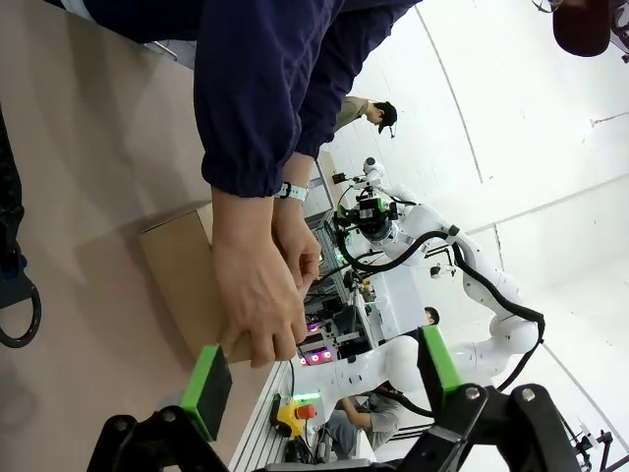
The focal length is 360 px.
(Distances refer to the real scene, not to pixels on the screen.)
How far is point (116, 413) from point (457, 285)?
4299mm

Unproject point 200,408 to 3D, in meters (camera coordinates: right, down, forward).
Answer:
(-0.038, 0.055, 0.104)

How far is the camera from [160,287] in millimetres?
378

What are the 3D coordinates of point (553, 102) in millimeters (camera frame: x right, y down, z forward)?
(2981, -1725, 3497)

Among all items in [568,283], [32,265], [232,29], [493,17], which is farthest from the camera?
[568,283]

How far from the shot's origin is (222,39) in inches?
10.04

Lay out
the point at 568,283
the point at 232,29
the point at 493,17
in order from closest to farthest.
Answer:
the point at 232,29 < the point at 493,17 < the point at 568,283

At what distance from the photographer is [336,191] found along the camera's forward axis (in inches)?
110.06

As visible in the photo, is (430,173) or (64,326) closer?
(64,326)

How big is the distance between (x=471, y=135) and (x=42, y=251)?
434.9 centimetres

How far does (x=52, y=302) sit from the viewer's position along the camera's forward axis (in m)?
0.227

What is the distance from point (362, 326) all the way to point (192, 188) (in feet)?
7.658

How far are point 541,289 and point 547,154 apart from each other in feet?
5.724

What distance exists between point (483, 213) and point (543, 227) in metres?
0.876

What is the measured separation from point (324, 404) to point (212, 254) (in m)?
0.761

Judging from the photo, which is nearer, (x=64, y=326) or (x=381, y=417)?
(x=64, y=326)

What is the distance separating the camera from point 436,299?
4165mm

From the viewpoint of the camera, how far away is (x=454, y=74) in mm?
3702

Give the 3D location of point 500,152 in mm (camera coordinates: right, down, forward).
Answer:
(2238, -1062, 3801)

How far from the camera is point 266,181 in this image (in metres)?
0.314

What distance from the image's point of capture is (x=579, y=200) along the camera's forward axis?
3674mm

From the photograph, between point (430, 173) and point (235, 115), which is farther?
point (430, 173)

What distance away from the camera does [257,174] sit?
1.006 feet
